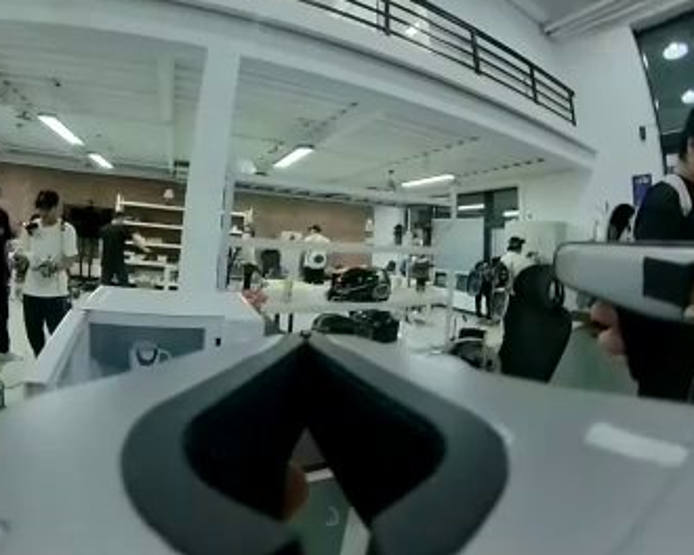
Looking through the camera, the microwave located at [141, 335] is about 0.69 m away.
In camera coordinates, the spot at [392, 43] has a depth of 1.95 m.
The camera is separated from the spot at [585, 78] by 3.96 m.
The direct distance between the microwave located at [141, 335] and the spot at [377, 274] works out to 1.87 m.
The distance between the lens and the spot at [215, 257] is 1.69 m.
